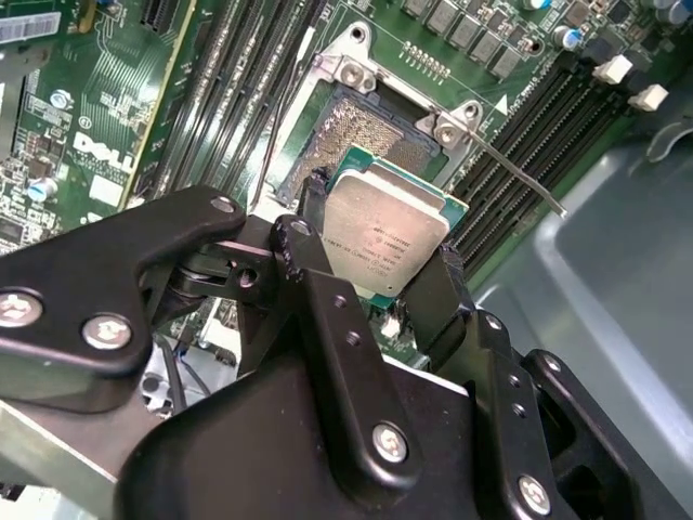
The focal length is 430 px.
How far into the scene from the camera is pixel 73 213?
204mm

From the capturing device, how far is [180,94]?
16.2 cm

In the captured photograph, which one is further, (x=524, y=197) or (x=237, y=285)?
(x=524, y=197)

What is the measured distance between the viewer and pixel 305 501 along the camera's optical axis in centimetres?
5.7

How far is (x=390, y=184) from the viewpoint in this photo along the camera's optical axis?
141mm

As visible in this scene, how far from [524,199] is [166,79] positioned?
158 millimetres

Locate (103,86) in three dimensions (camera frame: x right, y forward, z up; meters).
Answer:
(-0.098, 0.173, 0.070)

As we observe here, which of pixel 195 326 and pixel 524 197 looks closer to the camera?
pixel 524 197

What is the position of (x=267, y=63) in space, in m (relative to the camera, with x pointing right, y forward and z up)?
(-0.030, 0.167, 0.076)

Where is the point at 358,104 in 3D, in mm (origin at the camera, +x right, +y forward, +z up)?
(6, 174, 63)

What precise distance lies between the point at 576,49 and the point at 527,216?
0.240ft

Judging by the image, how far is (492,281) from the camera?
0.728ft

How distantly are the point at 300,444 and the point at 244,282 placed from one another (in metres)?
0.053

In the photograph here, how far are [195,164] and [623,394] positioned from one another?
0.609ft

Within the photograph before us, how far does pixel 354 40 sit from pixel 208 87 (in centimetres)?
6.1

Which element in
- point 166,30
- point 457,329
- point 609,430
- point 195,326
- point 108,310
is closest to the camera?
point 108,310

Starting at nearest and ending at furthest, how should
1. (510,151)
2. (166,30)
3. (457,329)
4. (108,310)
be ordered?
(108,310) → (457,329) → (166,30) → (510,151)

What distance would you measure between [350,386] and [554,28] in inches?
6.44

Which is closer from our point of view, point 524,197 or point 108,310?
point 108,310

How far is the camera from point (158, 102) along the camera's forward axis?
145 mm

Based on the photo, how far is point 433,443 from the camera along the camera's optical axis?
76mm

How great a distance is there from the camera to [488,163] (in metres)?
0.186

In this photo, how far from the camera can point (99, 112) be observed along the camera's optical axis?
0.585 ft
